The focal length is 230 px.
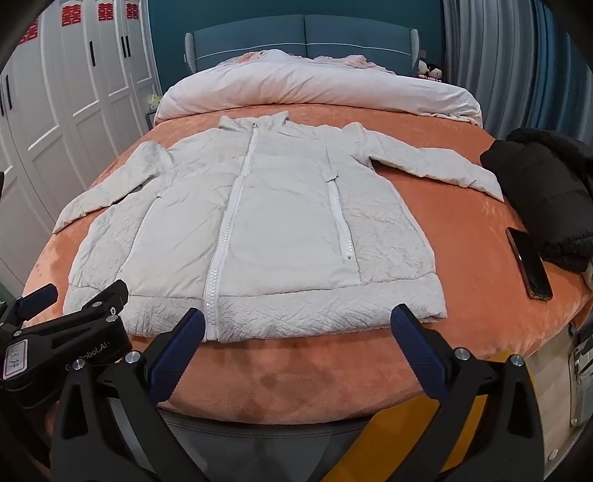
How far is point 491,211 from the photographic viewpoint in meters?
0.351

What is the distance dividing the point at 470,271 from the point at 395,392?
0.201 m

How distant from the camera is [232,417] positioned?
18.1cm

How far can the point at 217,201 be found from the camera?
32.3cm

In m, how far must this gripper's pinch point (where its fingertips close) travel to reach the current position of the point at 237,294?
0.108

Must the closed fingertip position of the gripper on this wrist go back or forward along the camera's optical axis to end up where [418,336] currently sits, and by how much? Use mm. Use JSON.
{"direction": "back", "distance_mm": 50}

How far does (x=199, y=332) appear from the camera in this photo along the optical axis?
0.324ft

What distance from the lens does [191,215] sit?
298 millimetres

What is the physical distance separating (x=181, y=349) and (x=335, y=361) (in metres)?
0.173

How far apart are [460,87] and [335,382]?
228.5 centimetres

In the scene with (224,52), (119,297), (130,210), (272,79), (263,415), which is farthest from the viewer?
(224,52)

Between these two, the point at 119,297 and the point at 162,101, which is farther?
the point at 162,101

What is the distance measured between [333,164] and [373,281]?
26.8cm

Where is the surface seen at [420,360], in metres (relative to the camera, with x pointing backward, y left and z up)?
(-0.075, -0.051, -0.049)

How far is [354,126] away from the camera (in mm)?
516

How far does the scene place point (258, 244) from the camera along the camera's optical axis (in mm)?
259

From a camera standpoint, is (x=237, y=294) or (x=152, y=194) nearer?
(x=237, y=294)

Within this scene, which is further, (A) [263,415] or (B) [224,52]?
(B) [224,52]

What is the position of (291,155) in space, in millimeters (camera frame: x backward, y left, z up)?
(-452, 11, 178)

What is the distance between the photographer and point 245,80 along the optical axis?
2.712 ft

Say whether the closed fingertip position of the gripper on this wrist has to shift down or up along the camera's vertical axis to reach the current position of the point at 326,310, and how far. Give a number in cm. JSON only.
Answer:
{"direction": "down", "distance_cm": 2.6}

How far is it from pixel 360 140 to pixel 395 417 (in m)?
0.514

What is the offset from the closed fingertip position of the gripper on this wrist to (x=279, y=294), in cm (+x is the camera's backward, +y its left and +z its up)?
(-8.4, 1.8, -1.5)

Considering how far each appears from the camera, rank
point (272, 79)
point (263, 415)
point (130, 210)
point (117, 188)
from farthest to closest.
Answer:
point (272, 79)
point (117, 188)
point (130, 210)
point (263, 415)

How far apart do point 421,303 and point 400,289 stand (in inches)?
1.07

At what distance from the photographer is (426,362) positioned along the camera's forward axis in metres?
0.070

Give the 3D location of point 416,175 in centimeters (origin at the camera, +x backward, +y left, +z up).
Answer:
(-42.7, -25.5, 14.0)
